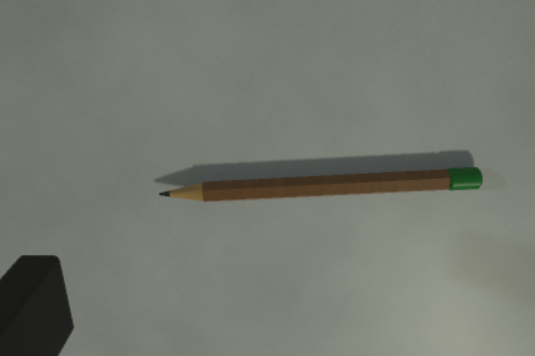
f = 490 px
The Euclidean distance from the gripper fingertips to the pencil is 6.8 cm.
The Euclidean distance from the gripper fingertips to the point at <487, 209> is 10.0 cm.
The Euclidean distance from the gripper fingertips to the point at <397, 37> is 9.1 cm.
